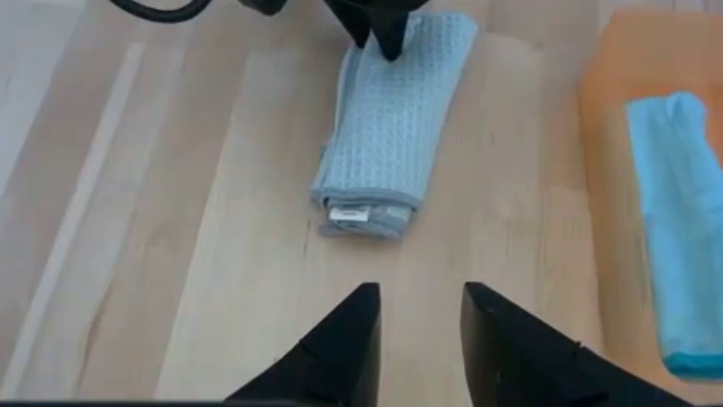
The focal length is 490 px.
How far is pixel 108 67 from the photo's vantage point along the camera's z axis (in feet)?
1.28

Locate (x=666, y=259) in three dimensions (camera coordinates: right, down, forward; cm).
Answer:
(20.3, 3.7, 31.8)

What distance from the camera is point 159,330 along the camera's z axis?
1.039 feet

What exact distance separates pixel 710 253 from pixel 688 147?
7.8 centimetres

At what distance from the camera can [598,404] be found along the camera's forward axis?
57 millimetres

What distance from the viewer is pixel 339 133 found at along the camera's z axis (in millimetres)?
352

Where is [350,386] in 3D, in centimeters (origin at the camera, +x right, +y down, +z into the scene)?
(-0.2, 2.6, 6.8)

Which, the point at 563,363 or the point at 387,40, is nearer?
the point at 563,363

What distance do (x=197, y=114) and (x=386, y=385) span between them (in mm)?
242

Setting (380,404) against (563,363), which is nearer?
(563,363)

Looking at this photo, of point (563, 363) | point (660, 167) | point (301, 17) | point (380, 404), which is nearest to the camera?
point (563, 363)

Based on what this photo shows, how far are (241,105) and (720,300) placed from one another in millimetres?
358

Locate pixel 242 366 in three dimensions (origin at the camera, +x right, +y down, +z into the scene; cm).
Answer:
(-7.6, 10.5, 31.0)

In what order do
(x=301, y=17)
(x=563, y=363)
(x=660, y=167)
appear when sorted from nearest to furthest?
1. (x=563, y=363)
2. (x=660, y=167)
3. (x=301, y=17)

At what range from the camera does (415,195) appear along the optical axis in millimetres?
331

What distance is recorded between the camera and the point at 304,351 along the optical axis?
0.239 feet

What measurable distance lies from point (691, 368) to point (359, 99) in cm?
27.6

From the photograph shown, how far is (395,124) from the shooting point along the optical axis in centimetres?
34.5

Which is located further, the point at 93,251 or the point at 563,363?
the point at 93,251

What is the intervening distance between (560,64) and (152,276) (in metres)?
0.36

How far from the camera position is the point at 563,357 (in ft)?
0.23

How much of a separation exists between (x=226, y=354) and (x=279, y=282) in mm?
57

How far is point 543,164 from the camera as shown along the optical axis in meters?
0.38
